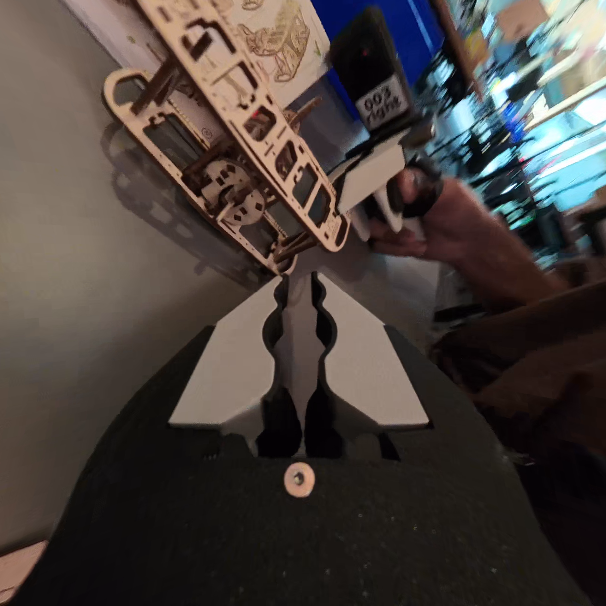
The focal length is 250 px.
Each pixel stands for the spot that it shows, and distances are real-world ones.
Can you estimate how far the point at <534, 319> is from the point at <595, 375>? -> 2.5 inches
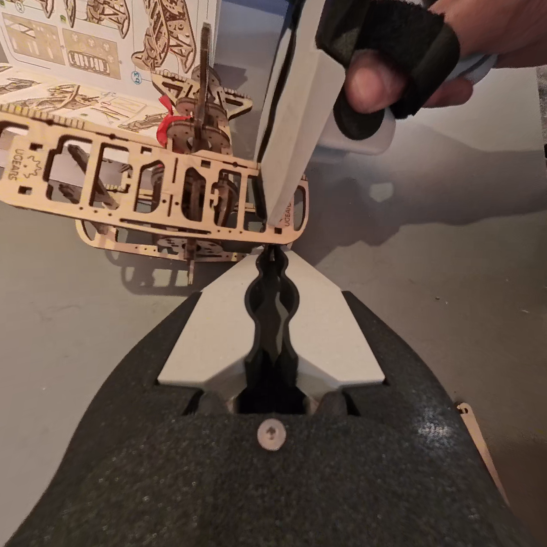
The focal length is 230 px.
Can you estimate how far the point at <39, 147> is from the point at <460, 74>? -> 7.6 inches
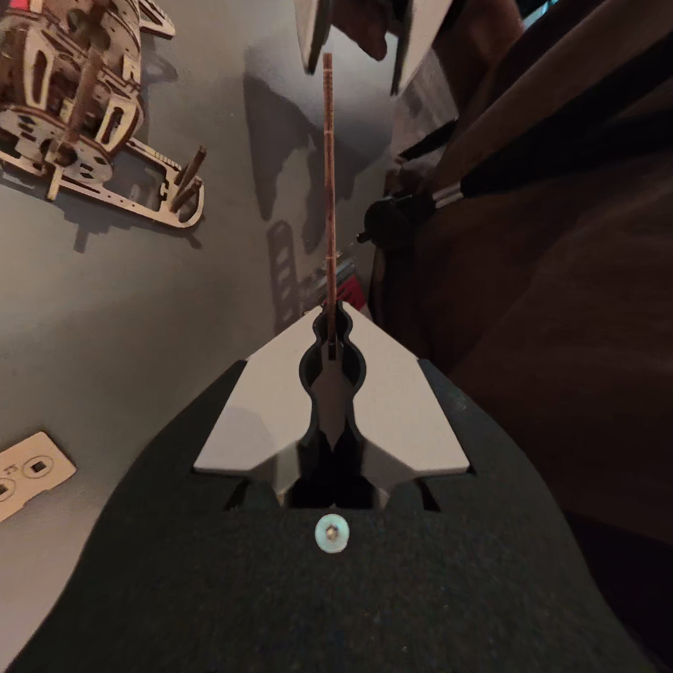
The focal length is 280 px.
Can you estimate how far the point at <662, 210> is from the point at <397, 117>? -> 11.4 inches
